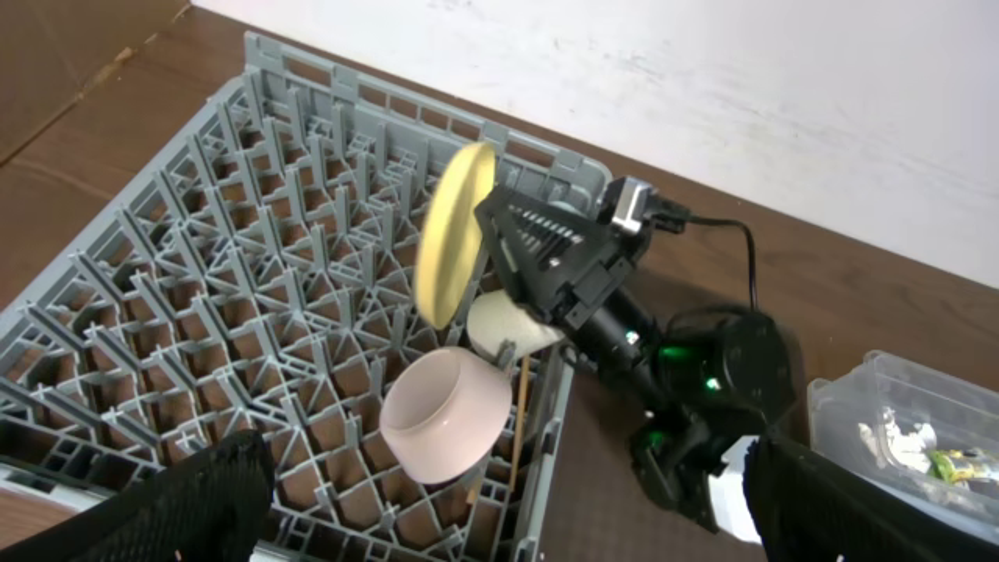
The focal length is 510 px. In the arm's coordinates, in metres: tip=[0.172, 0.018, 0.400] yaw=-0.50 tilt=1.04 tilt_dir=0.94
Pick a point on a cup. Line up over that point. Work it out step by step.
Cup: at (445, 408)
Spot straight below the gripper: below the image
Offset right in the image ≈ 0.023 m
Offset up in the image ≈ 0.105 m
Image right, in the arm's axes = (cos(yaw), sin(yaw)) = (cos(-0.50), sin(-0.50)) = (0.878, -0.479)
Image up, in the arm's axes = (-sin(yaw), cos(yaw)) = (0.479, 0.878)
Move = offset right × image right + offset up × image up = 0.023 × (0.878, -0.479) + 0.105 × (0.479, 0.878) = (0.070, 0.081) m
Target = tip + move = (0.172, 0.018) + (0.070, 0.081) = (0.242, 0.099) m
Length of the move = √(0.070² + 0.081²) = 0.107 m
Already lined up (within 0.02 m)? 0.107 ≥ 0.02, so no
